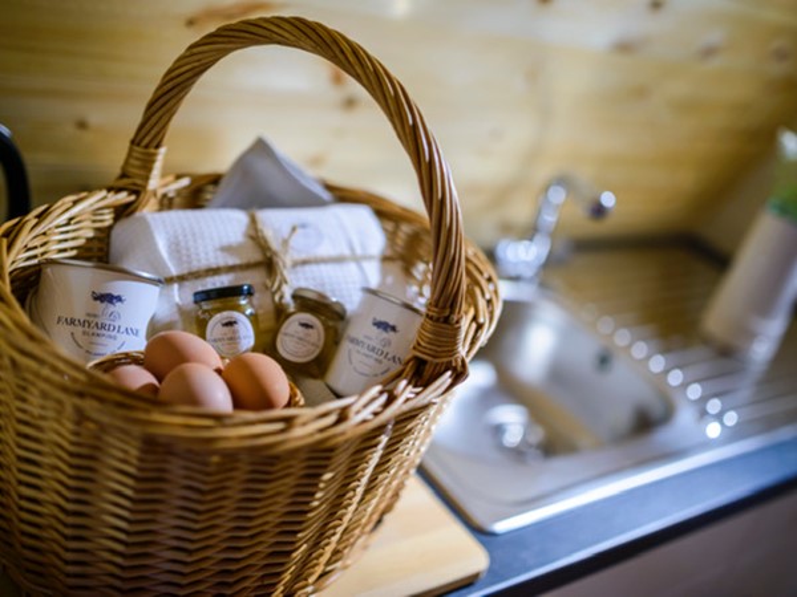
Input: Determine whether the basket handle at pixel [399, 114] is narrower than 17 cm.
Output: no
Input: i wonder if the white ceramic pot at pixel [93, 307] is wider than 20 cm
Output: no
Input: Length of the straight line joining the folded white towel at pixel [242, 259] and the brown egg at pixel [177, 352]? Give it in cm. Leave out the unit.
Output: 16.2
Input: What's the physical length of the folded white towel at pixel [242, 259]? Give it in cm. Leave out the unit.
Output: 22.7
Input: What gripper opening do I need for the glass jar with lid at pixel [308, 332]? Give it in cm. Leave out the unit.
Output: 5.0
